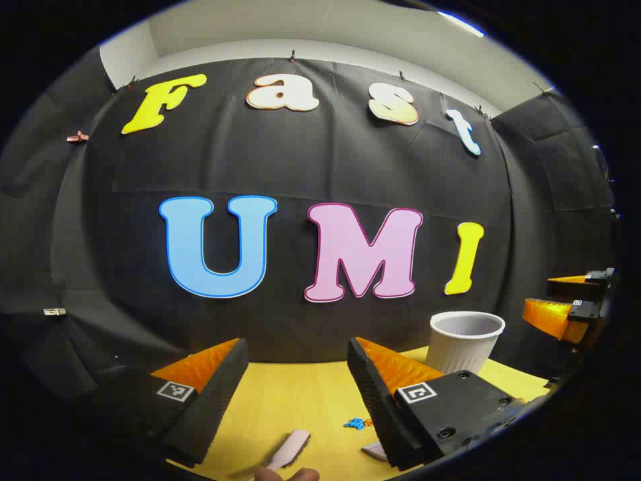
Calculate the distance from the spot at pixel (342, 135) to the spot at pixel (236, 367).
1: 428 millimetres
2: 623 millimetres
2
Between the spot at pixel (280, 93) and the spot at pixel (239, 236), how far is it?
1: 252 millimetres
2: 510 millimetres
3: 124 millimetres
2
I need to know which is nearer the camera, the spot at pixel (272, 406) or the spot at pixel (236, 367).
1: the spot at pixel (272, 406)
2: the spot at pixel (236, 367)
2
What depth does the camera see the spot at pixel (218, 126) at?
1: 266 millimetres
2: 816 millimetres
3: 1431 millimetres
4: 466 millimetres
4
Can you tell how far the spot at pixel (289, 207) is from the camera?
1: 2067 millimetres
2: 1308 millimetres
3: 524 millimetres
4: 828 millimetres
3
Give me the depth of the spot at pixel (342, 135).
1: 541 millimetres
2: 951 millimetres
3: 1674 millimetres
1
How far back from the lens is the spot at pixel (280, 93)?
1: 2367 millimetres
2: 501 millimetres
3: 1089 millimetres
2
